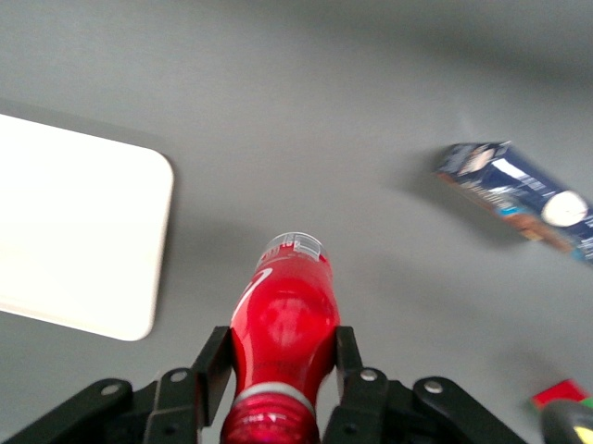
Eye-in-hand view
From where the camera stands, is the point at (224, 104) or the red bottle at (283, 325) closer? The red bottle at (283, 325).
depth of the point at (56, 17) 0.423m.
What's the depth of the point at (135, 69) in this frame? 0.430m.
